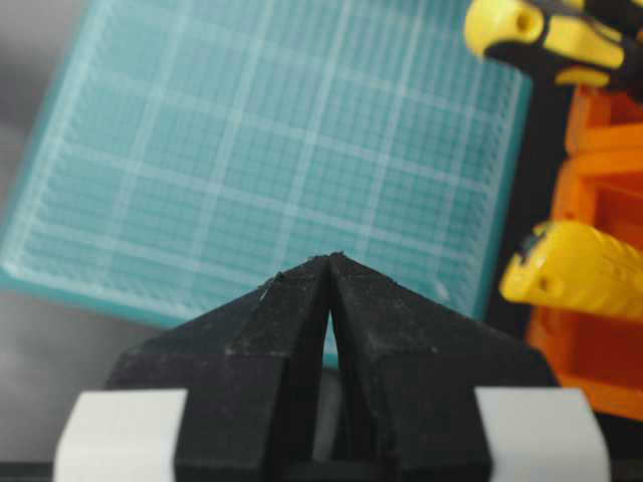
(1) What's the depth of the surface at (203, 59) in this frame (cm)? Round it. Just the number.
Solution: 39
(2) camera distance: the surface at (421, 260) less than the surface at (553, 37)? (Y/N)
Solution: N
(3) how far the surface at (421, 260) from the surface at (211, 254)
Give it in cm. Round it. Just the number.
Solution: 13
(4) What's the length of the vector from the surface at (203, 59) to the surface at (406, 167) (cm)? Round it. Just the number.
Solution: 14
